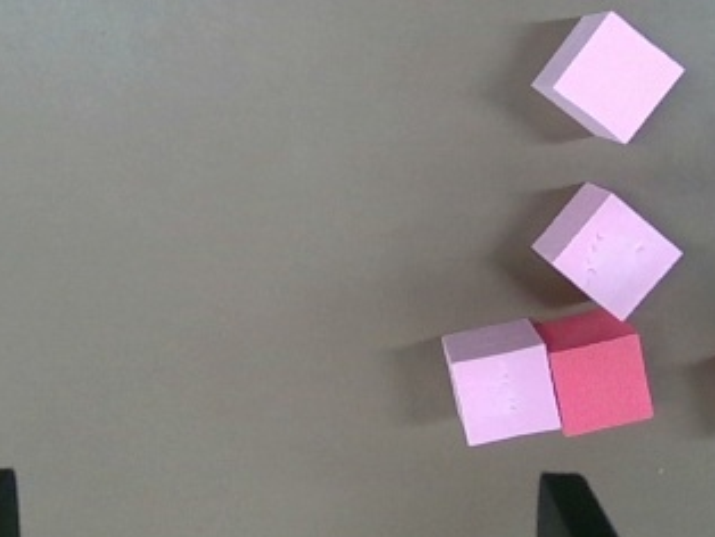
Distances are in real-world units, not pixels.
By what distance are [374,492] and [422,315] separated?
0.462 feet

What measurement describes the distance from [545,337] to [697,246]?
13.4cm

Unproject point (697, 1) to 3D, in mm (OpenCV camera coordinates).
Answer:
(236, -186, 604)

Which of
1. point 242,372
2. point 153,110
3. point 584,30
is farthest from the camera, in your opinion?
point 242,372

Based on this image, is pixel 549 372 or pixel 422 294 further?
pixel 422 294

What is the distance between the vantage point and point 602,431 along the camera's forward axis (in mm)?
672

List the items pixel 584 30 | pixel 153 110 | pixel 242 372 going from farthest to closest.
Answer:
pixel 242 372 > pixel 153 110 > pixel 584 30

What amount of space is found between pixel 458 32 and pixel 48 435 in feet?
1.374

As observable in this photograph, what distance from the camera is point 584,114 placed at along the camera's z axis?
0.573 meters

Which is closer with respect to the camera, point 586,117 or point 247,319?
point 586,117

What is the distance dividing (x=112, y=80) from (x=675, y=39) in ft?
1.294

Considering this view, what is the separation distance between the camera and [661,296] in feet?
2.133

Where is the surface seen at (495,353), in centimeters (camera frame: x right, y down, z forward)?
(9.1, 5.5, 59.4)

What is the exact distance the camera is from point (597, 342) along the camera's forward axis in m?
0.595

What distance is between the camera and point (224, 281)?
638mm

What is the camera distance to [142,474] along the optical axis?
0.668 metres

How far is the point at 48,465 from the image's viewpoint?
2.182 feet

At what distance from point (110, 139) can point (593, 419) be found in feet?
1.255

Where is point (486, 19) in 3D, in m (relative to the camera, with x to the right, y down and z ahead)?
(0.089, -0.173, 0.602)

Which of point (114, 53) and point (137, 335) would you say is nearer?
point (114, 53)

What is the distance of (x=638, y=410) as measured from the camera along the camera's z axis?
603mm

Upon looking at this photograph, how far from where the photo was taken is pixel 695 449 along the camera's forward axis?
0.677m

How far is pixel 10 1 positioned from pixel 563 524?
1.881ft
